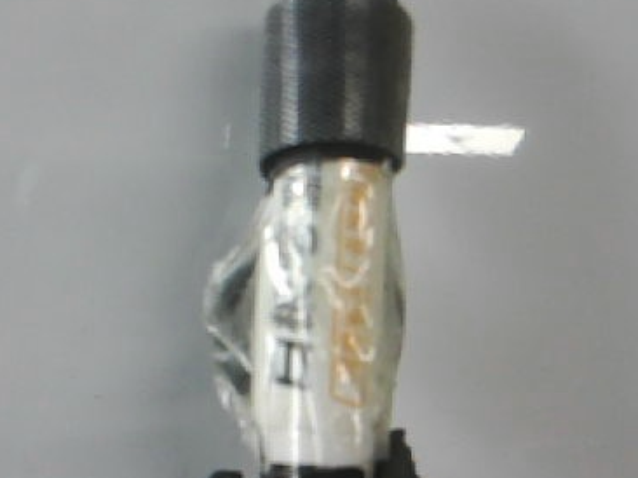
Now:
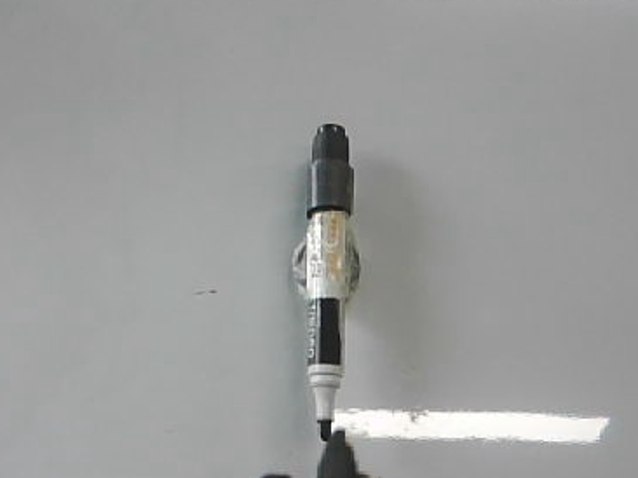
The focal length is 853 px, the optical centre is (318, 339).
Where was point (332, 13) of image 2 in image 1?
out of view
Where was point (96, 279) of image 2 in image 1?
out of view
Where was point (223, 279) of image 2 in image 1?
[37, 358]
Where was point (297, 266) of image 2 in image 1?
[230, 319]
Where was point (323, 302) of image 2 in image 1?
out of view
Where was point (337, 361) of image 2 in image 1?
out of view
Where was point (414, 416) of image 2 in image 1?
out of view
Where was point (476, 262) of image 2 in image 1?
out of view
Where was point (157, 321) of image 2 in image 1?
out of view
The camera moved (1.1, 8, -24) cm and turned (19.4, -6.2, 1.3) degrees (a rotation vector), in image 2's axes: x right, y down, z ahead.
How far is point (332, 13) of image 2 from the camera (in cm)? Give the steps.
Match in image 1: out of view, so can't triangulate
Depth by eye ≈ 41.1 cm
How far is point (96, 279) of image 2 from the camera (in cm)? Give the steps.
Match in image 1: out of view, so can't triangulate
Depth by eye ≈ 37.7 cm
